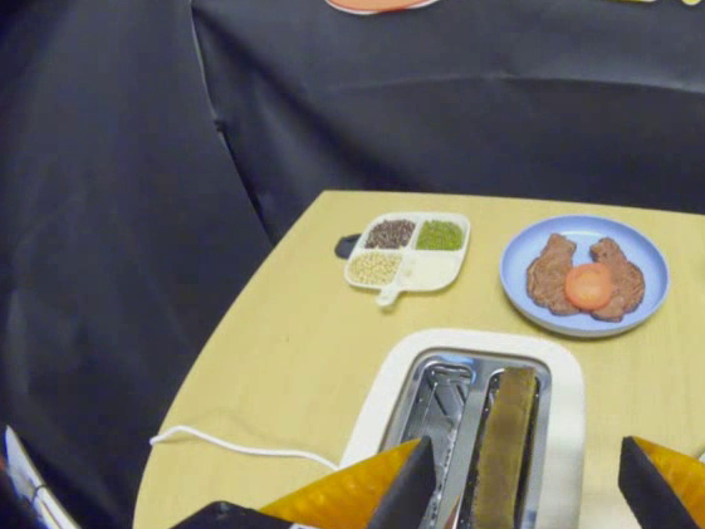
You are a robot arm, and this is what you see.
Q1. what depth is the wooden table at (294, 365) at
Tell me briefly. It may not be in the frame, in which case answer "null".
A1. Estimated at 45.7 centimeters.

Q2. Is pixel (245, 439) more remote from the camera than pixel (262, 161)?
A2. no

Q3. Is the separation between pixel (226, 277) and the camera under 100 centimeters?
A3. yes

Q4. Point to the white toaster, then give the depth in cm. It may not be in the frame, in which case answer "null".
A4. (564, 402), 17.7 centimeters

Q5. Find the red tomato slice. Give the pixel, then the depth in cm. It may not be in the frame, in which case answer "null".
A5. (588, 287), 38.9 centimeters

Q6. depth of the blue plate
Tell me briefly. It may not be in the frame, in which case answer "null".
A6. 47.3 centimeters from the camera.

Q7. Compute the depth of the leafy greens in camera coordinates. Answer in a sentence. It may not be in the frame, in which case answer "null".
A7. null

